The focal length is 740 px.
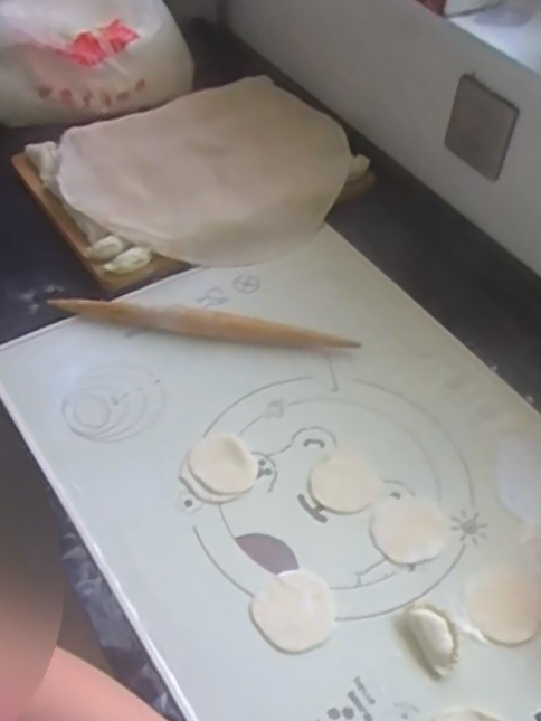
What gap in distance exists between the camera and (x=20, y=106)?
98.2 centimetres

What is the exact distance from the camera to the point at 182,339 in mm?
789

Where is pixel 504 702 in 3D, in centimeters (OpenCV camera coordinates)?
(17.6, 25.7, 53.5)

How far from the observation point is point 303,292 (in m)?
0.843

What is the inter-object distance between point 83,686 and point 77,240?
0.595 metres

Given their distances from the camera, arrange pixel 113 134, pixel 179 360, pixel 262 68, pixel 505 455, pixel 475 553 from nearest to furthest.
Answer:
pixel 475 553 → pixel 505 455 → pixel 179 360 → pixel 113 134 → pixel 262 68

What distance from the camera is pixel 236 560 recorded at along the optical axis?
2.029ft

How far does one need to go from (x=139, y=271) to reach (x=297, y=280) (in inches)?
7.13

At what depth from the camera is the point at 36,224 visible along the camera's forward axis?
0.911 metres

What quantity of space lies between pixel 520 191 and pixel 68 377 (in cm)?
52.7

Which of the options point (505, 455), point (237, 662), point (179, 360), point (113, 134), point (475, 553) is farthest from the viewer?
point (113, 134)

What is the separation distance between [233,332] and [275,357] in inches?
2.25

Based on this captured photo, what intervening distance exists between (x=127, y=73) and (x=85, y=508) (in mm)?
534

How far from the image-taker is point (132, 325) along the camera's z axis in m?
0.791

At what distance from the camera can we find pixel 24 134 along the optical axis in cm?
95.0

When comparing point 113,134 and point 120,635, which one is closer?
point 120,635

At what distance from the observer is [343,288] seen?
84.2cm

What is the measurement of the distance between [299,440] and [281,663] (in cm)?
21.2

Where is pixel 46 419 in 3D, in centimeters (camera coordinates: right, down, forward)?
(-21.7, 5.8, 71.5)

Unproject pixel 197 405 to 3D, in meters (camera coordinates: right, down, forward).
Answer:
(-0.073, 0.045, 0.733)

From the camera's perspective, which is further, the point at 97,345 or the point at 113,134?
the point at 113,134

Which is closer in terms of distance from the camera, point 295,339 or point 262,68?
point 295,339

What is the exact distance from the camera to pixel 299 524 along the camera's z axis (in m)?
0.639
